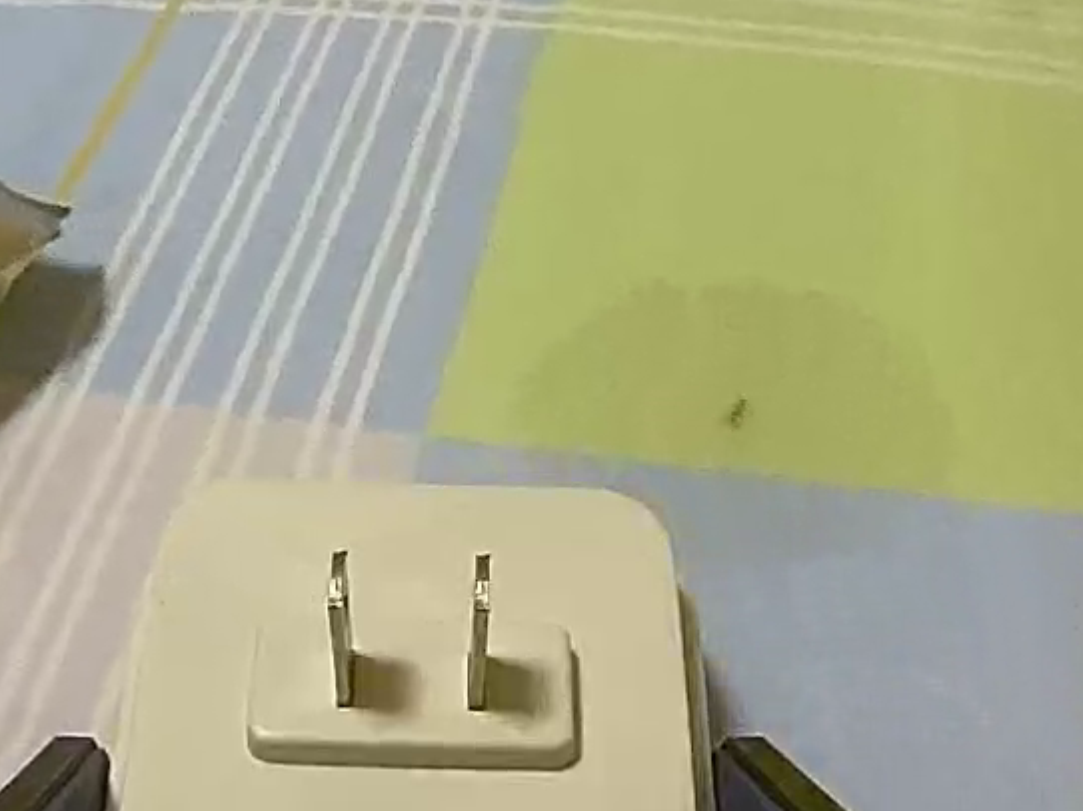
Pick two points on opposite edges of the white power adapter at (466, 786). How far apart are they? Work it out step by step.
Actual size ≈ 5.1 cm
Edges: (116, 778), (705, 792)
Size in the image = √((705 - 116)² + (792 - 778)²) = 589 px
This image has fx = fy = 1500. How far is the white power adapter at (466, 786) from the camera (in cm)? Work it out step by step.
Depth = focal length · actual size / size in the image = 1500 · 5.1 / 589 = 13.0 cm
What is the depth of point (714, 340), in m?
0.224
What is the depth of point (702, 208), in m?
0.242
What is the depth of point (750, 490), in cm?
20.5
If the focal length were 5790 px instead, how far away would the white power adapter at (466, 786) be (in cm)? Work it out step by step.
Depth = focal length · actual size / size in the image = 5790 · 5.1 / 589 = 50.1 cm
